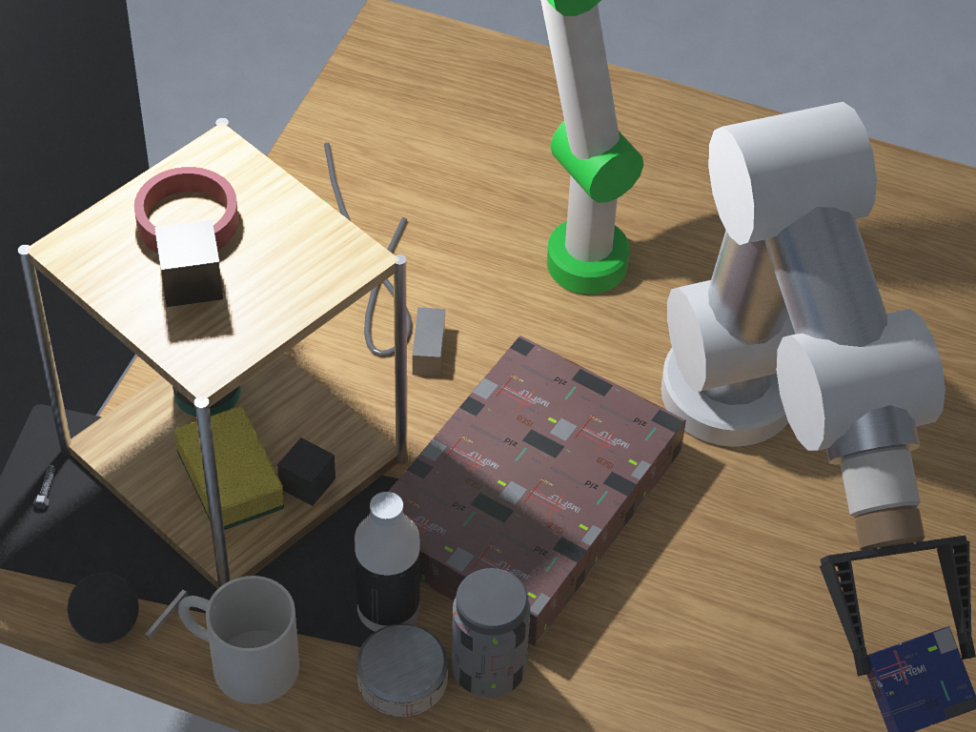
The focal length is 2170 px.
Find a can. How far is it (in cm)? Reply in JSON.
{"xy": [402, 670], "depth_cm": 201.1}
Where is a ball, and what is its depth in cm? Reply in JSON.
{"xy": [103, 607], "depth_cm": 201.6}
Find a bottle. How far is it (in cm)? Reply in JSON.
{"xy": [387, 564], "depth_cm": 198.4}
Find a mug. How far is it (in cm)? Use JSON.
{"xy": [249, 625], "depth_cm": 206.3}
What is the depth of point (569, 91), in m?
2.13
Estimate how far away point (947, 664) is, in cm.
191.4
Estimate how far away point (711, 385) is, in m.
2.16
